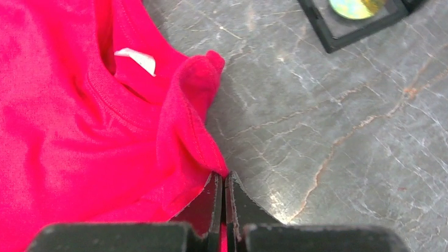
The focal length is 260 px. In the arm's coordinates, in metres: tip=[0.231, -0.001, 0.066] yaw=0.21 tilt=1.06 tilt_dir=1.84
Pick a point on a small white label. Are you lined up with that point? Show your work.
Small white label: at (145, 61)
Where the gripper would land if lowered vertically: (232, 180)
Offset right in the image ≈ -0.071 m
Offset up in the image ≈ 0.096 m
Image right, in the arm's axes = (cos(yaw), sin(yaw)) = (cos(0.21), sin(0.21)) = (0.978, 0.208)
Image up, in the arm's axes = (-sin(yaw), cos(yaw)) = (-0.208, 0.978)
Move = offset right × image right + offset up × image up = -0.071 × (0.978, 0.208) + 0.096 × (-0.208, 0.978) = (-0.089, 0.079) m
Target = tip + move = (0.231, -0.001) + (-0.089, 0.079) = (0.142, 0.078) m
Distance to move = √((-0.089)² + 0.079²) = 0.119 m
Lined up (within 0.02 m)? 0.119 ≥ 0.02, so no
